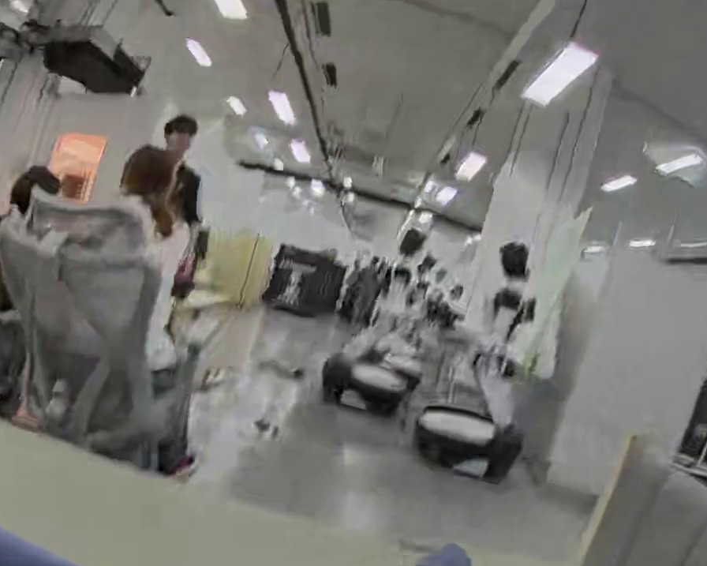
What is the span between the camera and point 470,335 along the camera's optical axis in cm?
263.8

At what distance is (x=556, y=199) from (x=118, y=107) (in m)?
6.62

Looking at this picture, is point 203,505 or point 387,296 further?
point 387,296

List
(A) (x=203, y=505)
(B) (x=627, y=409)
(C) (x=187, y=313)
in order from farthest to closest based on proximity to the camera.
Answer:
(B) (x=627, y=409)
(C) (x=187, y=313)
(A) (x=203, y=505)

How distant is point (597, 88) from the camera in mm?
5434

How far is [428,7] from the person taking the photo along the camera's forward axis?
5.68m

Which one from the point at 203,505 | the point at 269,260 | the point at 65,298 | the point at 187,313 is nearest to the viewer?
the point at 203,505

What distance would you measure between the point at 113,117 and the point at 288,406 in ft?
19.25

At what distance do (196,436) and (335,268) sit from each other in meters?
5.93

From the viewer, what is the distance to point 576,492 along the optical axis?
100.80 inches

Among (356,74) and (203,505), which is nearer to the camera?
(203,505)

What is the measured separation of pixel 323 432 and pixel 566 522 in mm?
1662

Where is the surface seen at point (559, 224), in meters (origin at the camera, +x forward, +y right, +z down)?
(5.552, 2.650, -0.878)

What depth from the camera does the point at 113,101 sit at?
6.39 m

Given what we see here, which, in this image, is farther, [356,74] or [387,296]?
[356,74]

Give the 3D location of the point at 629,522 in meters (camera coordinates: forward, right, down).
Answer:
(0.719, 0.578, 0.485)

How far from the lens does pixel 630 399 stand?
253.8 centimetres

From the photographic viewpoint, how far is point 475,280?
18.884 feet

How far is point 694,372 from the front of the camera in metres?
2.47

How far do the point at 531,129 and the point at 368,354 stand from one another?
4002mm

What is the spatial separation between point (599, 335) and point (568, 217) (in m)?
3.40

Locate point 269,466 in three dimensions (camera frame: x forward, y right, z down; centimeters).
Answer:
(214.4, -45.5, 90.8)

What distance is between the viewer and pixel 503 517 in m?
2.10
